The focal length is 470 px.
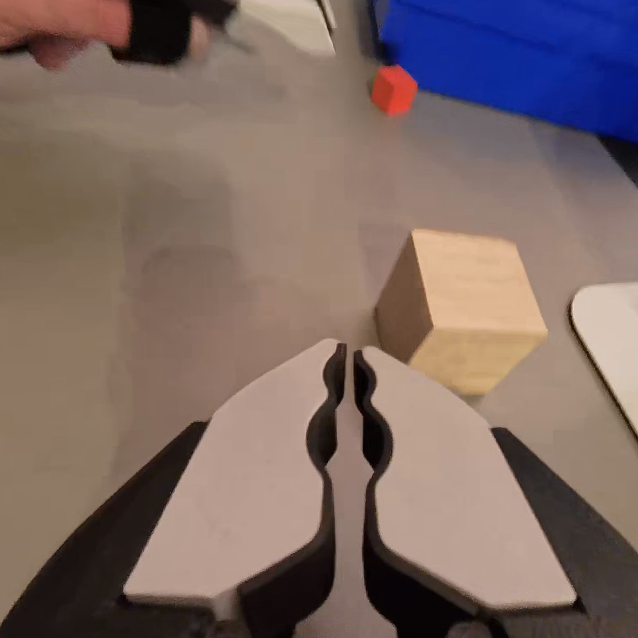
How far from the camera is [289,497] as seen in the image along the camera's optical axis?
7.7 centimetres

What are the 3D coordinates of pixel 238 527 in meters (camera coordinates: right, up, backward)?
(-0.013, -0.034, -0.072)

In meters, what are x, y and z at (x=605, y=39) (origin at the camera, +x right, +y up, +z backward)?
(0.201, 0.190, -0.342)

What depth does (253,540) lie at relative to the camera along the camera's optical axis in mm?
69

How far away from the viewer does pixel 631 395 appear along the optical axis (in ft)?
0.77

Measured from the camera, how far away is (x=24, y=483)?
0.525 feet

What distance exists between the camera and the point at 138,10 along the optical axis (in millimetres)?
183

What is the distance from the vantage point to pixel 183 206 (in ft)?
0.83

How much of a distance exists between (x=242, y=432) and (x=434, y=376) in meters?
0.13

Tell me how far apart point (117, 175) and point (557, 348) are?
0.25 m

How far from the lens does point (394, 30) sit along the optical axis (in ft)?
1.13

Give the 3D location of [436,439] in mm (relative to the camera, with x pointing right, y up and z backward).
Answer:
(23, -24, -89)

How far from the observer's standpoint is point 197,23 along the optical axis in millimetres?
194

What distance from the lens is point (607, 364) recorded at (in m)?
0.24
